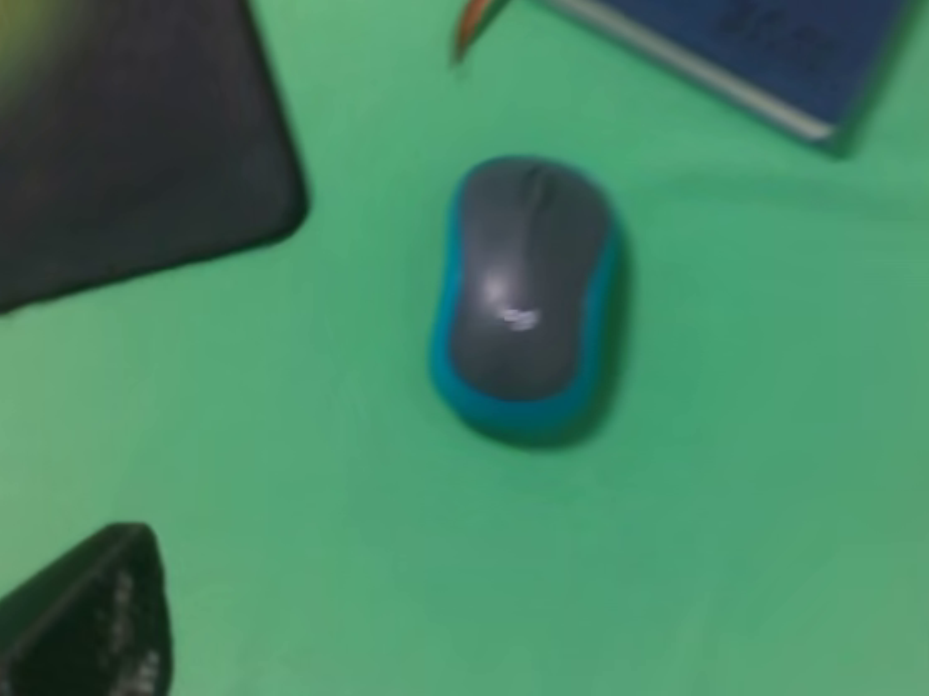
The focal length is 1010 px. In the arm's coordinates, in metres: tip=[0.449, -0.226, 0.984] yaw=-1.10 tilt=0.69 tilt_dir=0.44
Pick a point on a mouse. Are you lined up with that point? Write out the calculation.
Mouse: at (535, 237)
Where the gripper would land if lowered straight down: (490, 583)
Error right in the image ≈ 0.014 m
Error up in the image ≈ 0.109 m
Image right, in the arm's axes = (cos(yaw), sin(yaw)) = (cos(-1.10), sin(-1.10)) = (0.454, -0.891)
Image up, in the arm's axes = (-sin(yaw), cos(yaw)) = (0.891, 0.454)
Move = error right × image right + error up × image up = 0.014 × (0.454, -0.891) + 0.109 × (0.891, 0.454) = (0.103, 0.037) m
Goal = tip + move = (0.449, -0.226) + (0.103, 0.037) = (0.552, -0.189) m
Length of the move = √(0.103² + 0.037²) = 0.109 m
Lined up (within 0.02 m)? 0.109 ≥ 0.02, so no
